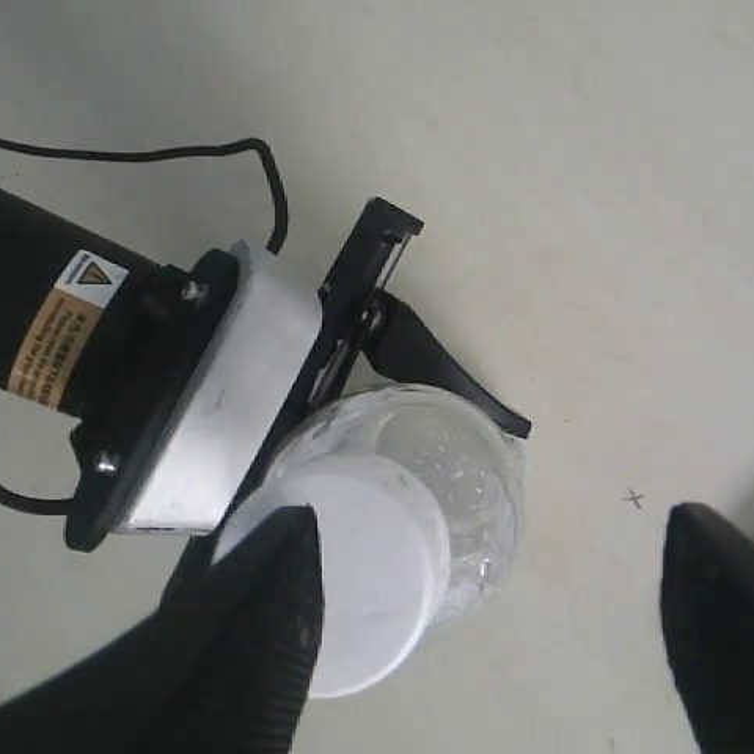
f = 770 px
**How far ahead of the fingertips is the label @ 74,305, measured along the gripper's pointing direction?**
0.110 meters

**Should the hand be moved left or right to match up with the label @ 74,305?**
Left

